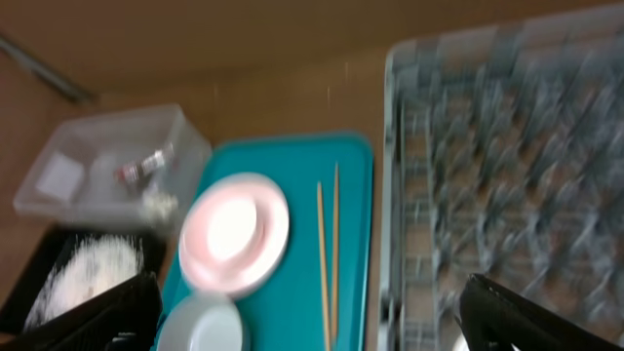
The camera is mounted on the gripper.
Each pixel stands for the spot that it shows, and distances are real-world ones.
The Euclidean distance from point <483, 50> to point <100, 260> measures 0.690 m.
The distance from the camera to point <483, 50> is 0.410 m.
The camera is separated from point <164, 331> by 0.398 m.
